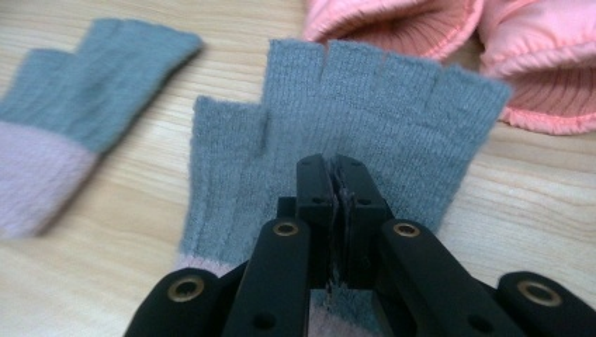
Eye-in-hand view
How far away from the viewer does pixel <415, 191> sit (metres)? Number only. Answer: 0.125
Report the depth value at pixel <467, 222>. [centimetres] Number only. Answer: 14.2
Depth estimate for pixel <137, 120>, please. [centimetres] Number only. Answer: 18.6
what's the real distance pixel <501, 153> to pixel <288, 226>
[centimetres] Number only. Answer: 13.8
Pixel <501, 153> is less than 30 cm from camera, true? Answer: yep
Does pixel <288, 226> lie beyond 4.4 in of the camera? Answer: nope
